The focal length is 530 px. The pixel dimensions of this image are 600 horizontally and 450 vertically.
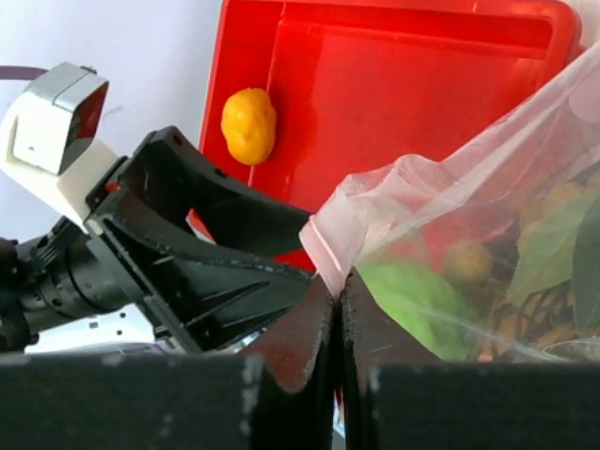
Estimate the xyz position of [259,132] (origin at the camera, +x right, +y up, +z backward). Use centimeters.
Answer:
(-4.6, 11.0, -61.6)

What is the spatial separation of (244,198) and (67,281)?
0.364 ft

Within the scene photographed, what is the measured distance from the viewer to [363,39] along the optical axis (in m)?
0.54

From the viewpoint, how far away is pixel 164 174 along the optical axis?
31.2cm

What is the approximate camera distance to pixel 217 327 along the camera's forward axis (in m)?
0.30

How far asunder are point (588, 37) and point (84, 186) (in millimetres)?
362

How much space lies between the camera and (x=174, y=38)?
784 millimetres

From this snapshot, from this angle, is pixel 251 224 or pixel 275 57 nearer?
pixel 251 224

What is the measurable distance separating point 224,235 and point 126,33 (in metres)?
0.52

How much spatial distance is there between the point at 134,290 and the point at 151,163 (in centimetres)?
7.1

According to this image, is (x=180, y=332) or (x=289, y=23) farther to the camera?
(x=289, y=23)

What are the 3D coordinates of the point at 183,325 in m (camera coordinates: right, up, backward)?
(-0.061, -0.052, -0.288)

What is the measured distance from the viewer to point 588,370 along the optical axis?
0.127ft

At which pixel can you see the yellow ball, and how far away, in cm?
(248, 125), 61.0 cm

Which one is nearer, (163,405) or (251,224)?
(163,405)

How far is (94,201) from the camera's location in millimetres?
277

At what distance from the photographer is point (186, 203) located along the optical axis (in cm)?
32.2

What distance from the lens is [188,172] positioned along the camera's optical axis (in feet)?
1.05
